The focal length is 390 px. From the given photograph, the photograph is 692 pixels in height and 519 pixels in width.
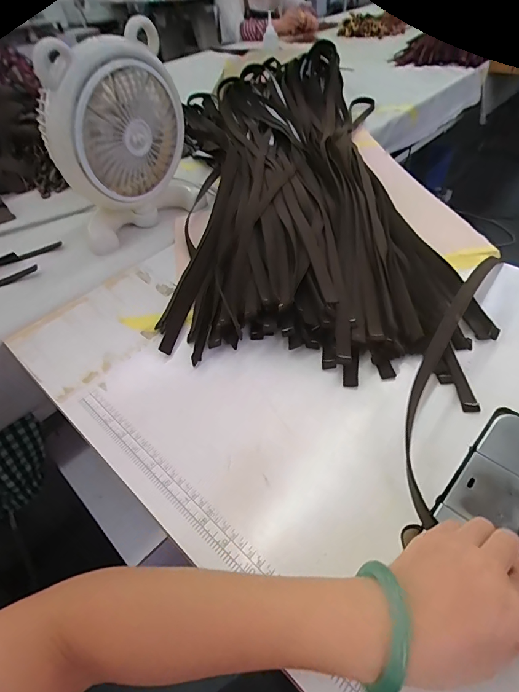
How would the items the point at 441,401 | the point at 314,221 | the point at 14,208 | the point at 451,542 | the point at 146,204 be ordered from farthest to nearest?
the point at 14,208 → the point at 146,204 → the point at 314,221 → the point at 441,401 → the point at 451,542

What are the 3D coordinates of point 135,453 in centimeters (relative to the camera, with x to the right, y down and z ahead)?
(-12.0, 10.5, 38.2)

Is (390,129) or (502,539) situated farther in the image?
(390,129)

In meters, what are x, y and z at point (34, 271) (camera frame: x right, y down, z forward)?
(-0.352, -0.117, 0.615)

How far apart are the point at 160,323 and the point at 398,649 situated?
0.398 metres

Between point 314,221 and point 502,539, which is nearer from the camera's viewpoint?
point 502,539

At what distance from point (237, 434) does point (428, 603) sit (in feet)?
0.695

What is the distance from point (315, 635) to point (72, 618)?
0.149m

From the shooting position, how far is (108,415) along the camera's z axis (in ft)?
1.364

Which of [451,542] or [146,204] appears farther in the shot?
[146,204]

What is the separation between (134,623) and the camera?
9.80 inches

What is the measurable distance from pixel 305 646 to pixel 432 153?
7.555 feet

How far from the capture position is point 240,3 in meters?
2.032

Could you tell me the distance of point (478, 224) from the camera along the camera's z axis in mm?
1971

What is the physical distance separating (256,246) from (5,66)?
1.415 meters

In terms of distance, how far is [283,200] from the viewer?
23.93 inches

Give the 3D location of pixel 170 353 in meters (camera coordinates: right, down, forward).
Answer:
(-0.106, 0.008, 0.468)

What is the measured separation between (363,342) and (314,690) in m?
0.298

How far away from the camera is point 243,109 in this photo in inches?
39.24

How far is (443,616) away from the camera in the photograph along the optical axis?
21.5 centimetres

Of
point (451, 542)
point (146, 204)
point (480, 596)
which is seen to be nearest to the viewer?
point (480, 596)

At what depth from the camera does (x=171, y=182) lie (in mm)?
685

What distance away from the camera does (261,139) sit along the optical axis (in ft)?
2.748
